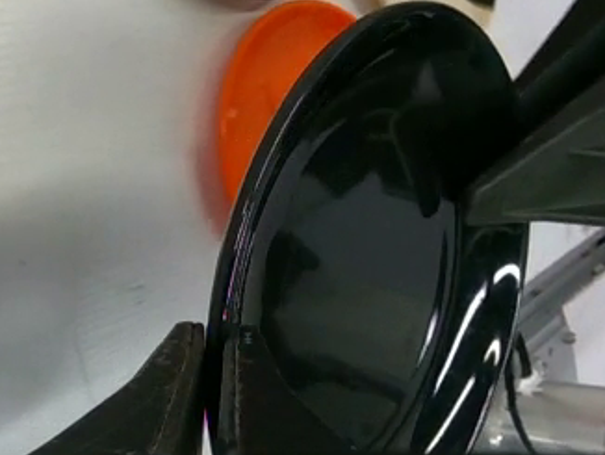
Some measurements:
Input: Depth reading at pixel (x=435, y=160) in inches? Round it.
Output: 8
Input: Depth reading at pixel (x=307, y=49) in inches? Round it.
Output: 15
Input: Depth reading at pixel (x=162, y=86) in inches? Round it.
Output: 13
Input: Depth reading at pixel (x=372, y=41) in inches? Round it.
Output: 7
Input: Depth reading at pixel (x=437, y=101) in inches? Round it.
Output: 8
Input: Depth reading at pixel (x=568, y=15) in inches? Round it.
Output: 9
